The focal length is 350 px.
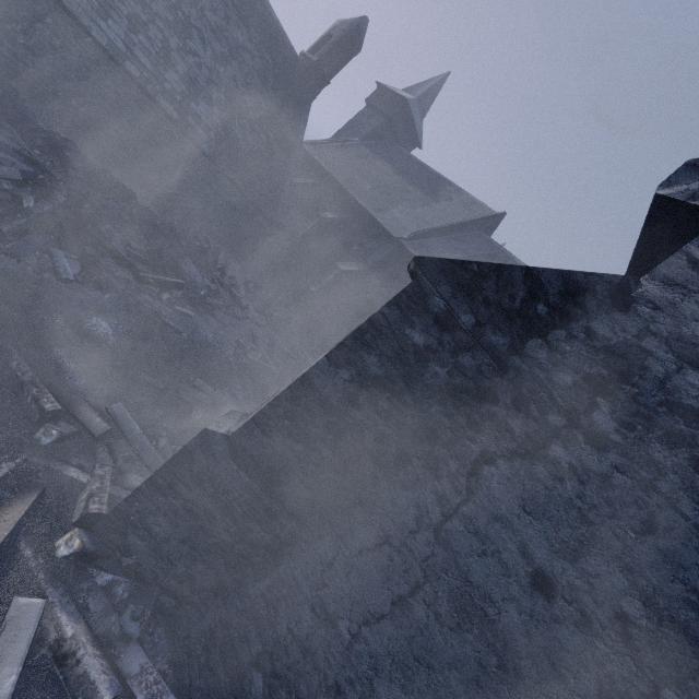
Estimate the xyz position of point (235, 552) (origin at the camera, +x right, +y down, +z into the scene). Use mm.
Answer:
(-1147, 2037, 3514)

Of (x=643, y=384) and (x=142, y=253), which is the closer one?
(x=643, y=384)

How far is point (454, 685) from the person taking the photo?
2.52 metres

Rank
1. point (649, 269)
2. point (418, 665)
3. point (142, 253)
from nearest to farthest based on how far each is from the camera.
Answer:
1. point (418, 665)
2. point (649, 269)
3. point (142, 253)

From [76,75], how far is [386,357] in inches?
551

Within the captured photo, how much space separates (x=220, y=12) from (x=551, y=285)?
18056 mm

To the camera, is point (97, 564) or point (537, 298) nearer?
point (537, 298)

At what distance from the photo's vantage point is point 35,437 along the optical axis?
3881 millimetres

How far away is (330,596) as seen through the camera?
312cm

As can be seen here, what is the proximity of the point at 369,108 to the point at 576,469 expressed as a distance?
3244 centimetres

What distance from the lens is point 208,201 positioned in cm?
1487

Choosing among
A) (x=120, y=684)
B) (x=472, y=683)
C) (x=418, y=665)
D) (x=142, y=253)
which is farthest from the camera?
(x=142, y=253)

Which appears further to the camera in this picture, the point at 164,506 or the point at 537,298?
the point at 164,506

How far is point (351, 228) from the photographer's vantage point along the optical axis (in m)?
20.5

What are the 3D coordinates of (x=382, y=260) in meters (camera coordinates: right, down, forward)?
(1.80, -4.81, 18.89)

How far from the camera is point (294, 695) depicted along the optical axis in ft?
9.70

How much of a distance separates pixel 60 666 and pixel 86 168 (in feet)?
35.5

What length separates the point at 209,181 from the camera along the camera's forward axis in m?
14.3

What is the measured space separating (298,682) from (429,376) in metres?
2.85

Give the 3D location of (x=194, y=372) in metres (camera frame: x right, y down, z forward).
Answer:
(-3.41, 0.52, 7.72)

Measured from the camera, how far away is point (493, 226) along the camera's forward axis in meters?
21.6

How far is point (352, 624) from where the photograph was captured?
2961mm

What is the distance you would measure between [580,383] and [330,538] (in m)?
2.59
